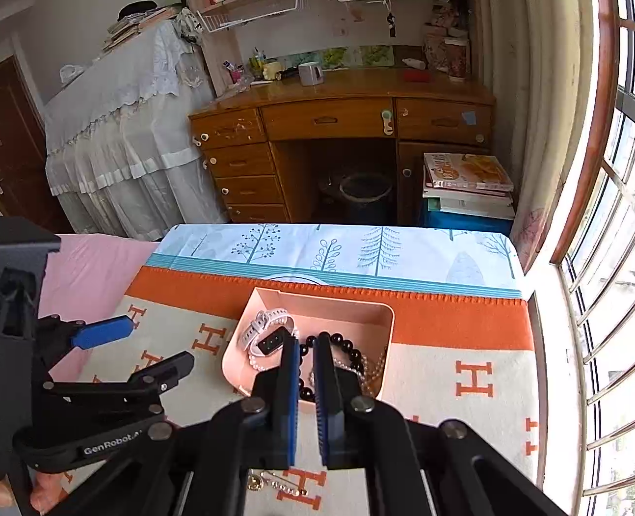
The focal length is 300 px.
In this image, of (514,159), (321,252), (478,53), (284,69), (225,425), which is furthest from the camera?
(284,69)

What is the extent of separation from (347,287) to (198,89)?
1.310m

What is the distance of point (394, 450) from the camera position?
5.8 centimetres

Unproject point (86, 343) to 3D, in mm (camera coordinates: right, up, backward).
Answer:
(-174, -64, -171)

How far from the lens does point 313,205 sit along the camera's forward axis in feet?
5.004

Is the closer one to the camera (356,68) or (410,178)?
(410,178)

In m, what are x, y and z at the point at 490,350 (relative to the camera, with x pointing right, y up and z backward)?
(0.210, -0.109, -0.306)

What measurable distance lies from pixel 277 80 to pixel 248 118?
1.165 ft

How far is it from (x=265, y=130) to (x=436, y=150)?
0.641 m

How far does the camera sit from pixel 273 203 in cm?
134.4

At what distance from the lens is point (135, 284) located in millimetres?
499

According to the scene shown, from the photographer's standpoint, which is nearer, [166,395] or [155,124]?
[166,395]

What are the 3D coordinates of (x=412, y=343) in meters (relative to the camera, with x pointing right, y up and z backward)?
(0.114, -0.101, -0.337)

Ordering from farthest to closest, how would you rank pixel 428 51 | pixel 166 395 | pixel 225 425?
pixel 428 51, pixel 166 395, pixel 225 425

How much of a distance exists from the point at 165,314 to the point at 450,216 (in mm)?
723

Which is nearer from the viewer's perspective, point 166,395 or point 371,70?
point 166,395

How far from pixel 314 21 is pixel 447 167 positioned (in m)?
1.020

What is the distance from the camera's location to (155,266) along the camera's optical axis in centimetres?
52.2

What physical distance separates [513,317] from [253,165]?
3.725 feet

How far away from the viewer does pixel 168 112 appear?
1.112 meters

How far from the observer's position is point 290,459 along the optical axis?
6.7 centimetres

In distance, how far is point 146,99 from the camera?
1061 mm

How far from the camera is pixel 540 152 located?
0.472 metres
